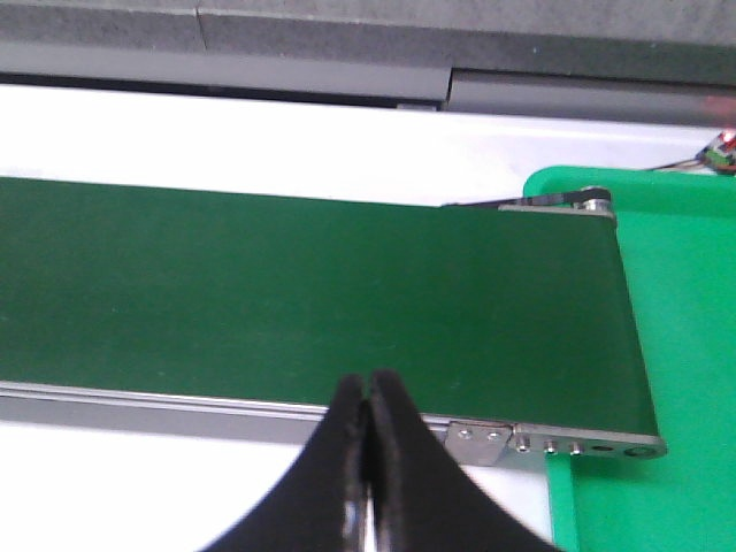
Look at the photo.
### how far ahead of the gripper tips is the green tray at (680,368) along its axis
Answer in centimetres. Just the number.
24.7

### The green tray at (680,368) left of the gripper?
No.

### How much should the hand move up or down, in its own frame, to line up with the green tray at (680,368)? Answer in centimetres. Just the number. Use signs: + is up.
-13.5

